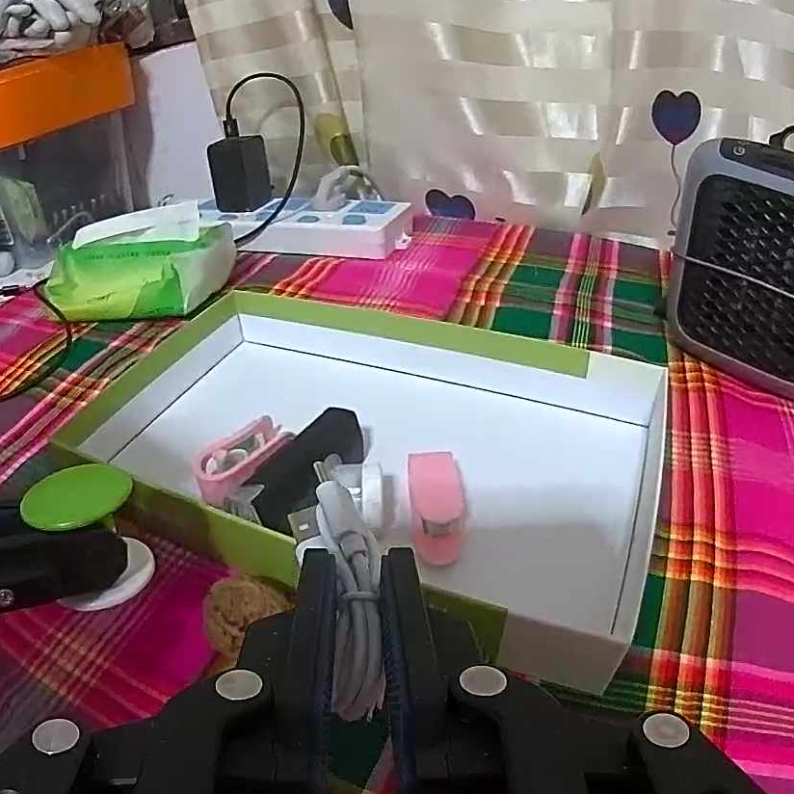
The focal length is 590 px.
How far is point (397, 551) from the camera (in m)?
0.116
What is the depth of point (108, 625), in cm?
20.3
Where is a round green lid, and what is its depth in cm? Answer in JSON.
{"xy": [83, 495], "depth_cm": 15.1}
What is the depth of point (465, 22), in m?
0.391
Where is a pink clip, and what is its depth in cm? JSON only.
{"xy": [436, 495], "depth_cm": 21.1}
